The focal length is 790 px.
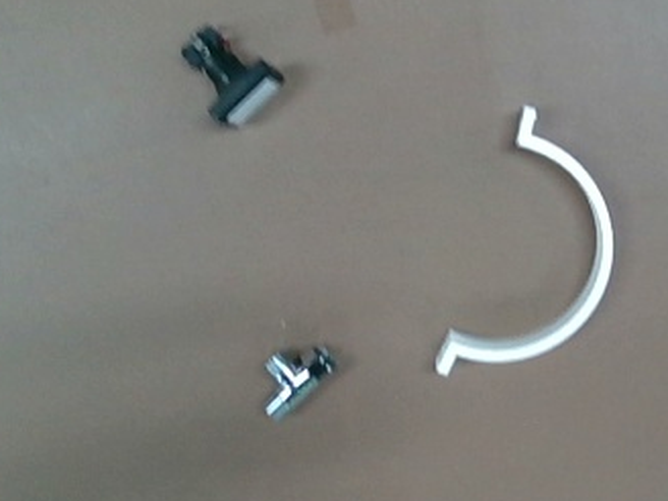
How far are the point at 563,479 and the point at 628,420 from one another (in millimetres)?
66

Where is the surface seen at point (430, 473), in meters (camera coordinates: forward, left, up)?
(0.583, -0.072, -0.166)

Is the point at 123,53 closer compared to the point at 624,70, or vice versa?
the point at 624,70

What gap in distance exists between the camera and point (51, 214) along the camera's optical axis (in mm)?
589

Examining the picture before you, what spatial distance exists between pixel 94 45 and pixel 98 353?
21.6 cm

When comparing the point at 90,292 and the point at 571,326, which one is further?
the point at 90,292

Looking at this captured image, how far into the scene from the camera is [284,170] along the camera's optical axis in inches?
22.18

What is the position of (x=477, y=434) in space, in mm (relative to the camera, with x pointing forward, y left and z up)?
(574, -106, -136)

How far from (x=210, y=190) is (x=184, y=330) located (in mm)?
103

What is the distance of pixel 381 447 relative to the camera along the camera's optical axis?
0.58 m

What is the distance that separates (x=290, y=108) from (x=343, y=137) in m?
0.04

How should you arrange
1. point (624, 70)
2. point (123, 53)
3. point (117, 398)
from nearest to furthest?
point (624, 70) < point (123, 53) < point (117, 398)

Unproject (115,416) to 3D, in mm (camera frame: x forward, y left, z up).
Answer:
(606, 156, -121)

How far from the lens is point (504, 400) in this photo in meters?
0.57

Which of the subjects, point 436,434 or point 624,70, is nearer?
point 624,70

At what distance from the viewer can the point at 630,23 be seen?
517mm

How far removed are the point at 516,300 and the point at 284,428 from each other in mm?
194

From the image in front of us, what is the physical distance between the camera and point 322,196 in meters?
0.56

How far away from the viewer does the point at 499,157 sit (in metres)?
0.54

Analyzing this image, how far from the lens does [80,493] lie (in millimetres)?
618

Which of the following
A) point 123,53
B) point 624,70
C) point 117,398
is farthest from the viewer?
point 117,398

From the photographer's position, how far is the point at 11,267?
599 mm

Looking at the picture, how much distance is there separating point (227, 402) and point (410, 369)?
5.33 inches
